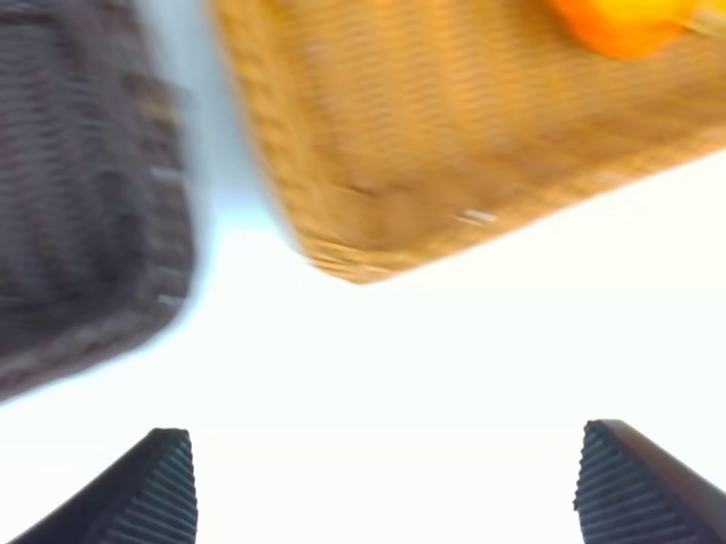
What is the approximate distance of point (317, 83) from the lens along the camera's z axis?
1.055 ft

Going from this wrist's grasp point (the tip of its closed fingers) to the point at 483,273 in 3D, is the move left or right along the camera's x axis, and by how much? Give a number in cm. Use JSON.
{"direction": "right", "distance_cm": 5.4}

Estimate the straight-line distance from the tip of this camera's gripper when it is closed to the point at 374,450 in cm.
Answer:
21.9

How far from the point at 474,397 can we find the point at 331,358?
0.246 ft

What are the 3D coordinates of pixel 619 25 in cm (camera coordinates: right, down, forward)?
(9.9, -9.8, 27.3)

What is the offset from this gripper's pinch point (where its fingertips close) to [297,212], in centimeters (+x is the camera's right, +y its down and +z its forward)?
(-3.2, -5.5, 14.7)

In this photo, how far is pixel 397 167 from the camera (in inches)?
12.91

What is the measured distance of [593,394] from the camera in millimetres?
355

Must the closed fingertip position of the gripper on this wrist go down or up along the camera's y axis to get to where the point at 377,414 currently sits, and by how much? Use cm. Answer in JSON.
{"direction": "down", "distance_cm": 3.7}

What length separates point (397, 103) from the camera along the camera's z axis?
32.8cm

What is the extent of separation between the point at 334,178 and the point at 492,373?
0.410ft

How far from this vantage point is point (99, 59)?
0.28 metres

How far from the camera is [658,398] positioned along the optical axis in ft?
1.18

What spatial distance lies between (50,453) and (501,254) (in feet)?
0.75

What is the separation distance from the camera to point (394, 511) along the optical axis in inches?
13.31

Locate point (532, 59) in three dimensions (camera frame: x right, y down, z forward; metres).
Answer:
(0.079, -0.105, 0.336)

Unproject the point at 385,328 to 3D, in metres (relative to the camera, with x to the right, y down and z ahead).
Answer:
(0.008, 0.026, 0.335)

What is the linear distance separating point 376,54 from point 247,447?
0.19 metres

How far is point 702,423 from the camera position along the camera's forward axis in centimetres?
36.7

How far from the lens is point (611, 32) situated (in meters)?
0.28

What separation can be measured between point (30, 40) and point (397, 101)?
0.16 m

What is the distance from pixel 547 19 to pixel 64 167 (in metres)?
0.24

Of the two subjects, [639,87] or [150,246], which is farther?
[639,87]
